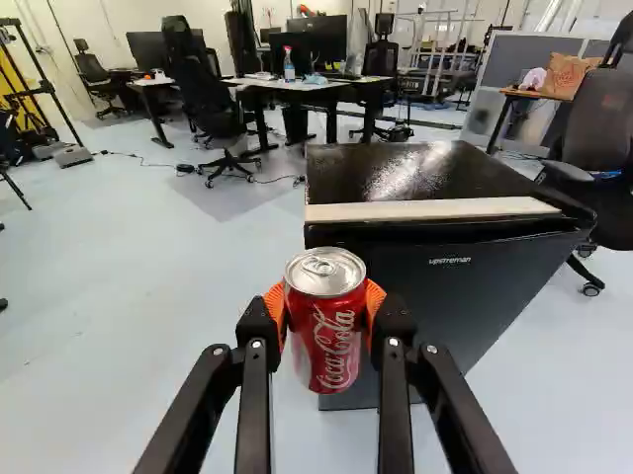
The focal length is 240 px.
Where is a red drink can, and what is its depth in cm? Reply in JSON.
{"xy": [323, 278], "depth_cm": 15.7}
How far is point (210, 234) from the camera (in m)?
1.678
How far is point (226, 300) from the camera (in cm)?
122.6
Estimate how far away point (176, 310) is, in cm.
118.2
